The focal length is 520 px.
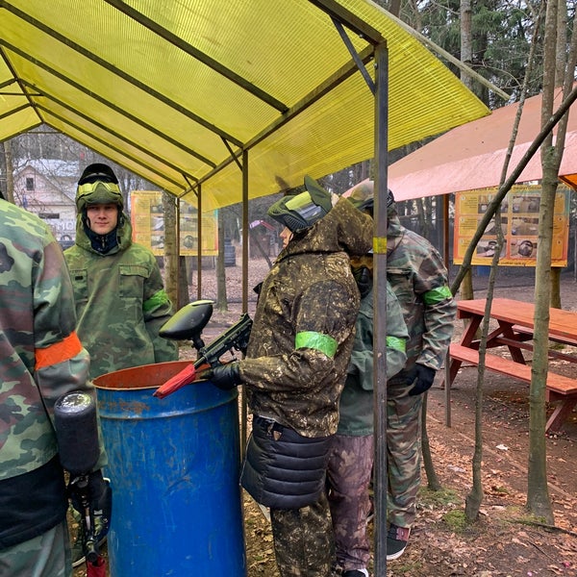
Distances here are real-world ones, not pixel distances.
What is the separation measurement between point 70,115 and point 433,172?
4.08 meters

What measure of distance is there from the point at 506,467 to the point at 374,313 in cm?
286

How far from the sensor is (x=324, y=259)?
2078 mm

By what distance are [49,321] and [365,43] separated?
1554 mm

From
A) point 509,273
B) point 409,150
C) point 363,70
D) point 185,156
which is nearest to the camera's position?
point 363,70

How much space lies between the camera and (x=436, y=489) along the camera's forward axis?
141 inches

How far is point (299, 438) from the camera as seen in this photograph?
2.02 meters

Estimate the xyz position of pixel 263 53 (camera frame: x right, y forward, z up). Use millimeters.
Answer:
(-123, 2508, 1137)

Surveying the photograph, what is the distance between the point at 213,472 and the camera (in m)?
2.16

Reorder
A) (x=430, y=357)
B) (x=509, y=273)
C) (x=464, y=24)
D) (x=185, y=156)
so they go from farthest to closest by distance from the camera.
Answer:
1. (x=509, y=273)
2. (x=464, y=24)
3. (x=185, y=156)
4. (x=430, y=357)

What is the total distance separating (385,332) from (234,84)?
1.81m

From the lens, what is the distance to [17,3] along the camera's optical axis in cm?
325

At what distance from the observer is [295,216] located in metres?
2.12

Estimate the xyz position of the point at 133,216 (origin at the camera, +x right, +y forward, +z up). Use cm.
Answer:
(-290, 966, 134)

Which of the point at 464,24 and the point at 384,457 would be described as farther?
the point at 464,24

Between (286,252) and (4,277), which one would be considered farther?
(286,252)

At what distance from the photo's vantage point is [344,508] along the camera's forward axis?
2.45 m

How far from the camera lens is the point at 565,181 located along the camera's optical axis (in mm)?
5664

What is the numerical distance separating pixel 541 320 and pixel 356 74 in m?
1.90

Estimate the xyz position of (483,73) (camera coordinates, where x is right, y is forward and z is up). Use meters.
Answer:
(4.93, 13.12, 5.44)

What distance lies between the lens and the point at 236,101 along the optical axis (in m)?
3.25

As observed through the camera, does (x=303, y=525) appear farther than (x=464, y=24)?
No

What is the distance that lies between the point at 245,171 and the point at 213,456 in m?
2.27
